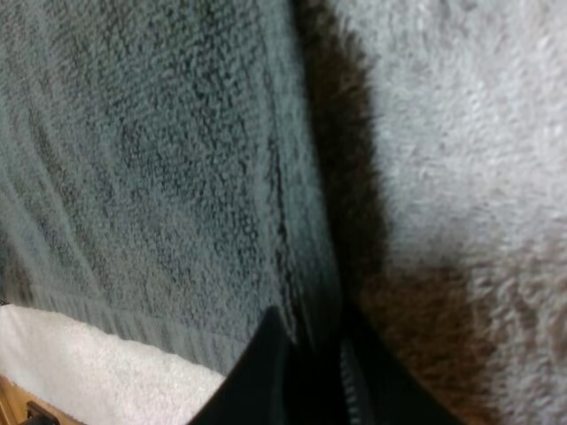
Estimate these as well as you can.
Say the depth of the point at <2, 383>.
50.5 cm
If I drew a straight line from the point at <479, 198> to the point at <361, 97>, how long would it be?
2.8 cm
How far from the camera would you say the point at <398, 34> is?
8.8 cm
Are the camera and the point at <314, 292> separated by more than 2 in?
Yep
